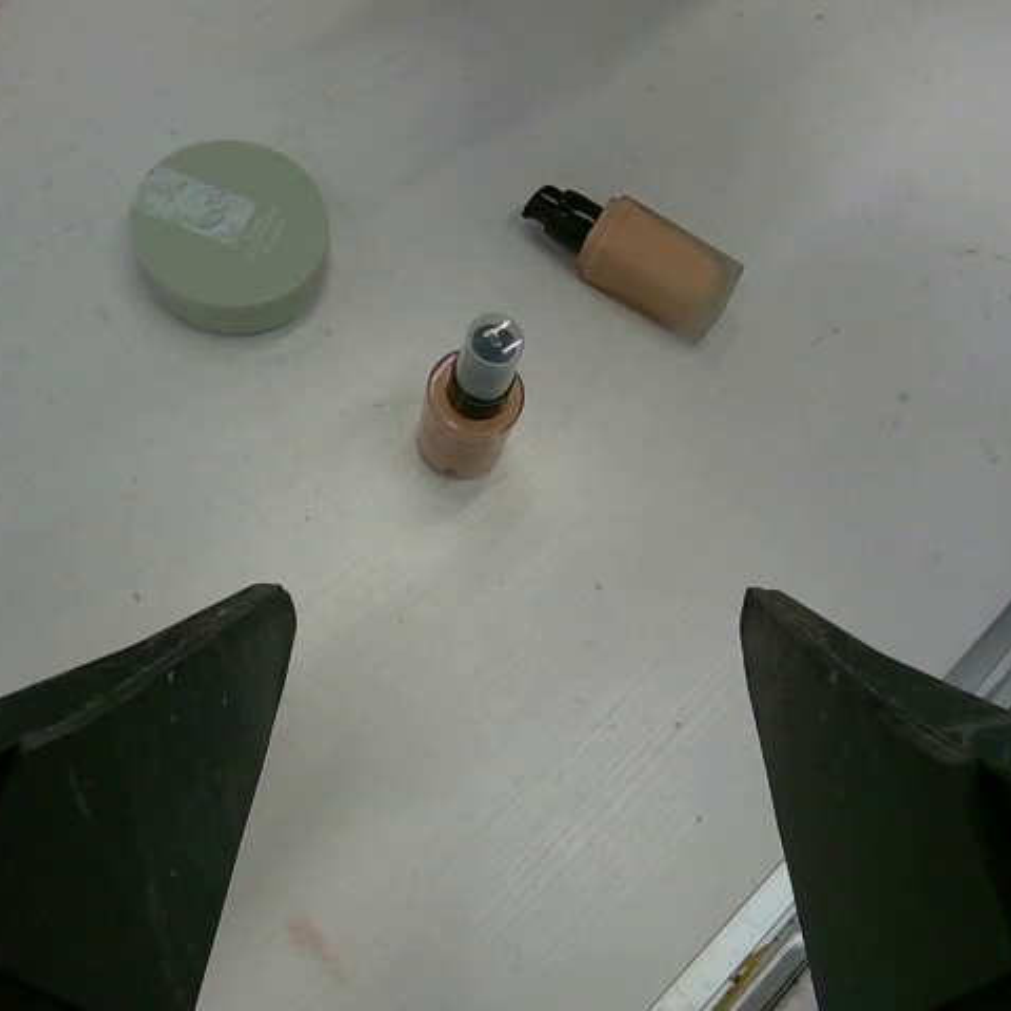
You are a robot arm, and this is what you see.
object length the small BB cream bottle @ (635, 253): 10.0 cm.
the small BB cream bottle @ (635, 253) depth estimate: 36.5 cm.
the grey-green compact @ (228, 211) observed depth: 32.9 cm.
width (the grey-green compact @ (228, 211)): 7.3 cm.
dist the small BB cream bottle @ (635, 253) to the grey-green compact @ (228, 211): 17.1 cm.
